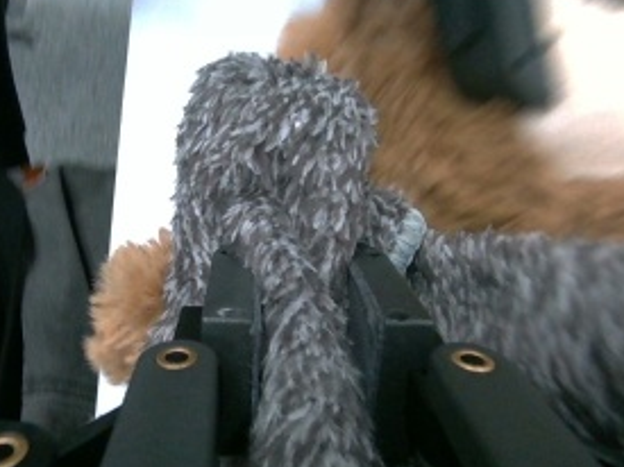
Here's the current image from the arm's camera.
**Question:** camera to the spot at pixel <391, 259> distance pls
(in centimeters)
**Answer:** Roughly 10.0 centimeters.

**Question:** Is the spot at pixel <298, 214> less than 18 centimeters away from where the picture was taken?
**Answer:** Yes

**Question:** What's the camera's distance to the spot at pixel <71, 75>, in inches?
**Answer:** Roughly 42.5 inches.

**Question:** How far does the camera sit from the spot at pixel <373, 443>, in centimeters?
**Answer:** Depth: 7.5 centimeters.

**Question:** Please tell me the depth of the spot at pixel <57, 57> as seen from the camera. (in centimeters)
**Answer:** 110.0 centimeters or so.

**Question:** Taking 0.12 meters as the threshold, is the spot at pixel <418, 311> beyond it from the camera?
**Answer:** No

